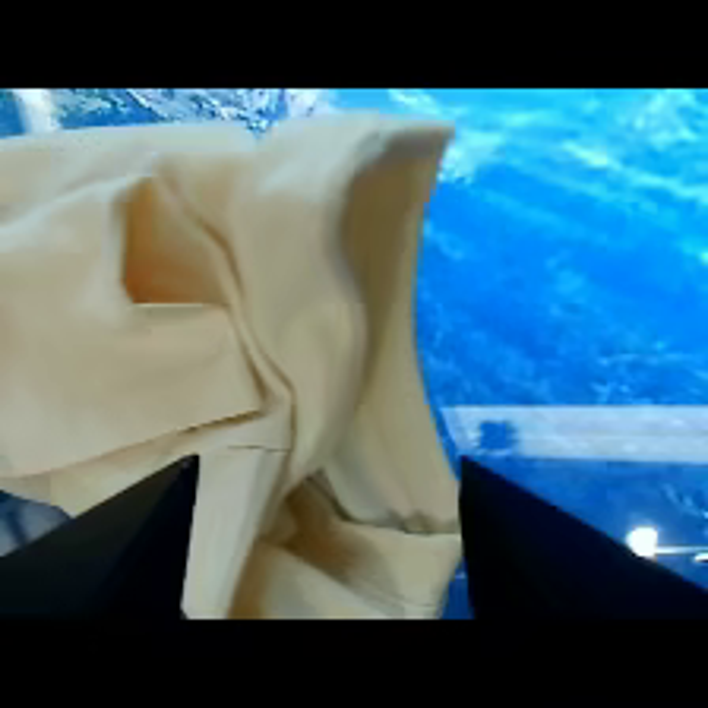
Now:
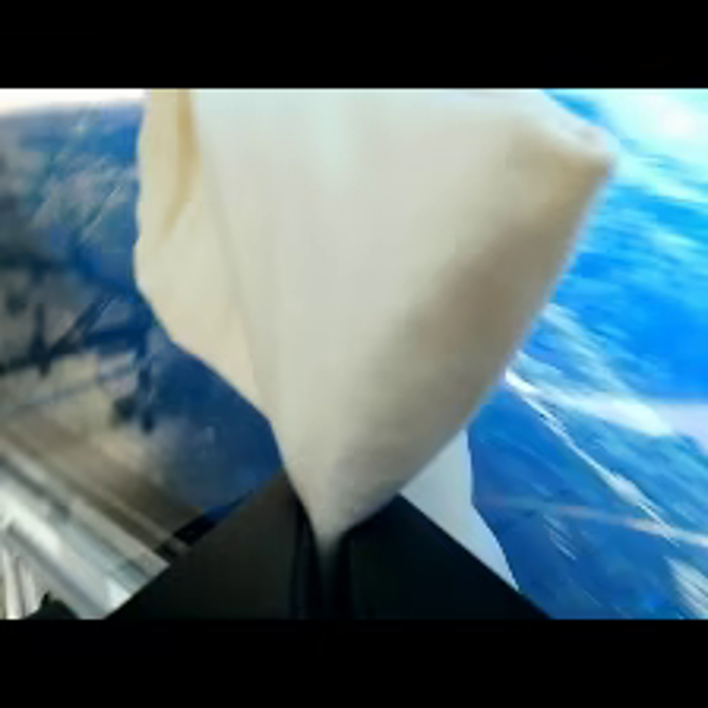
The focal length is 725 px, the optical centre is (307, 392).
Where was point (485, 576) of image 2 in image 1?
on the gripper
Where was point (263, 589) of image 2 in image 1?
on the gripper
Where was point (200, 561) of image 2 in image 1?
on the gripper
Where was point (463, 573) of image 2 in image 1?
on the gripper
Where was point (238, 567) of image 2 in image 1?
on the gripper
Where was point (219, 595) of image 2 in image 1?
on the gripper
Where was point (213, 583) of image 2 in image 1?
on the gripper
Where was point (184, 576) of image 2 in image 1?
on the gripper
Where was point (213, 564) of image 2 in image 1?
on the gripper
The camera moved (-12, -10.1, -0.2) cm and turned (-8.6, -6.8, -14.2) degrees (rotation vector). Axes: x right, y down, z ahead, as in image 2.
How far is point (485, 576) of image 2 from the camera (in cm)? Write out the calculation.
In image 1: it moves with the camera, so can't triangulate
Depth: about 10.9 cm
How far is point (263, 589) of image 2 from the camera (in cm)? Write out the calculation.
In image 1: it moves with the camera, so can't triangulate
Depth: about 10.5 cm
